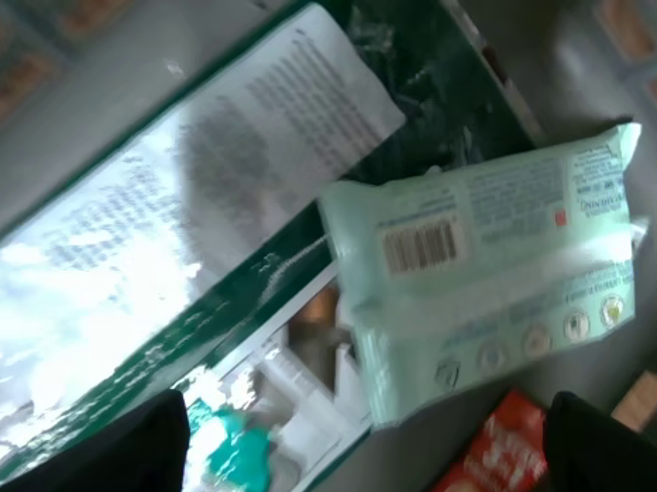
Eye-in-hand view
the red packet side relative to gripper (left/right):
right
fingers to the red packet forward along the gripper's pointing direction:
6 cm
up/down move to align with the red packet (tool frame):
down 9 cm
